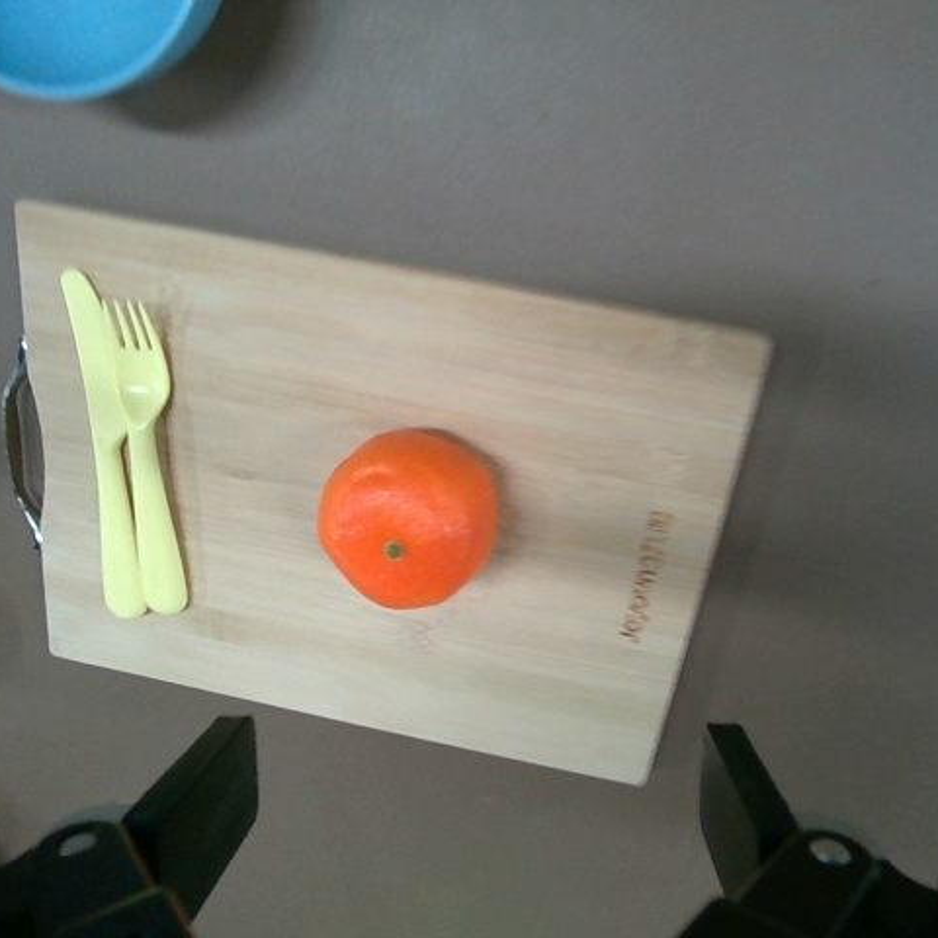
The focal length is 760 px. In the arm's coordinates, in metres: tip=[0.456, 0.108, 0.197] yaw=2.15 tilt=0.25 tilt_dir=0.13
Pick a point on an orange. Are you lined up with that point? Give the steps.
Orange: pixel (411, 507)
Spot straight below the gripper: (551, 482)
Gap right in the image ≈ -0.052 m
Gap up in the image ≈ 0.006 m (measured parallel to the ground, though from here the point appears below the landing spot)
Image right, in the arm's axes = (cos(yaw), sin(yaw)) = (cos(2.15), sin(2.15)) = (-0.547, 0.837)
Image up, in the arm's axes = (-sin(yaw), cos(yaw)) = (-0.837, -0.547)
Move = gap right × image right + gap up × image up = -0.052 × (-0.547, 0.837) + 0.006 × (-0.837, -0.547) = (0.023, -0.047) m
New position = tip + move = (0.456, 0.108) + (0.023, -0.047) = (0.479, 0.061) m
Distance to move = √(0.023² + (-0.047)²) = 0.052 m
Lined up (within 0.02 m)? 0.052 ≥ 0.02, so no
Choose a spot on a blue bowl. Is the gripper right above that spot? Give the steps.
Blue bowl: pixel (55, 49)
Spot straight below the gripper: (551, 482)
Gap right in the image ≈ -0.187 m
Gap up in the image ≈ 0.181 m
Image right, in the arm's axes = (cos(yaw), sin(yaw)) = (cos(2.15), sin(2.15)) = (-0.547, 0.837)
Image up, in the arm's axes = (-sin(yaw), cos(yaw)) = (-0.837, -0.547)
Move = gap right × image right + gap up × image up = -0.187 × (-0.547, 0.837) + 0.181 × (-0.837, -0.547) = (-0.049, -0.256) m
New position = tip + move = (0.456, 0.108) + (-0.049, -0.256) = (0.407, -0.148) m
Distance to move = √((-0.049)² + (-0.256)²) = 0.261 m
Lined up (within 0.02 m)? 0.261 ≥ 0.02, so no
